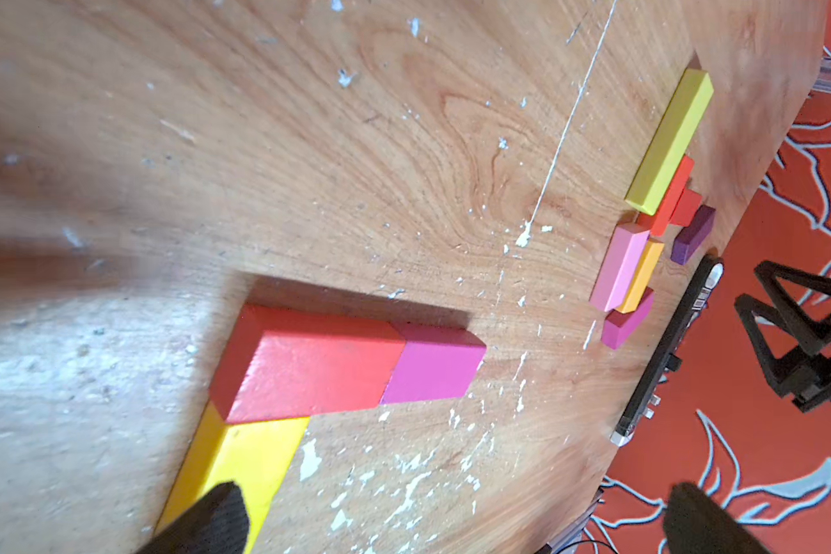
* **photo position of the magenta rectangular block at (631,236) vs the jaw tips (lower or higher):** higher
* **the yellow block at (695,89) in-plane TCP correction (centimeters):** 15.7 right / 5.4 up
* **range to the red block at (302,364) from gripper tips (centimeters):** 6.5
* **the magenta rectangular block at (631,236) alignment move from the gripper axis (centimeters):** 12.5 right / 3.4 down
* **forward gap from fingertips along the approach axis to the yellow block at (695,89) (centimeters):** 23.2
